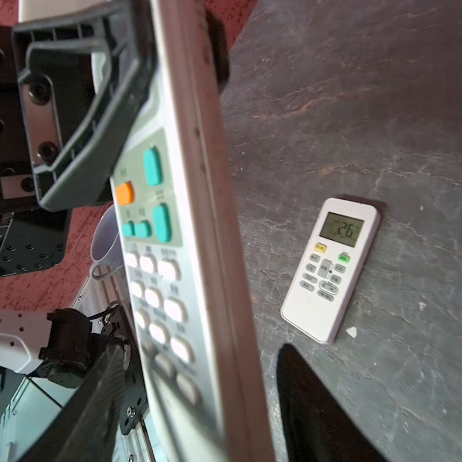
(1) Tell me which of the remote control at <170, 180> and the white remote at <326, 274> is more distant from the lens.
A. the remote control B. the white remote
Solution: B. the white remote
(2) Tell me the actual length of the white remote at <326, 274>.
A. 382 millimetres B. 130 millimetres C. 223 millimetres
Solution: B. 130 millimetres
